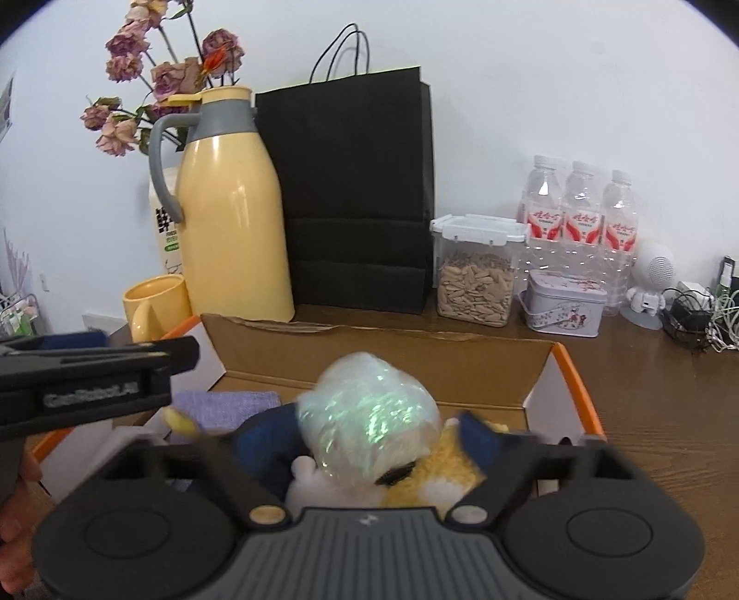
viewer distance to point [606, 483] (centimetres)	5.8
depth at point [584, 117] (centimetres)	36.8
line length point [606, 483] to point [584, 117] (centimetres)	54.7
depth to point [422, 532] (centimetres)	5.2
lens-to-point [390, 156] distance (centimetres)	38.7
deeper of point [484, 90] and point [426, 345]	point [484, 90]
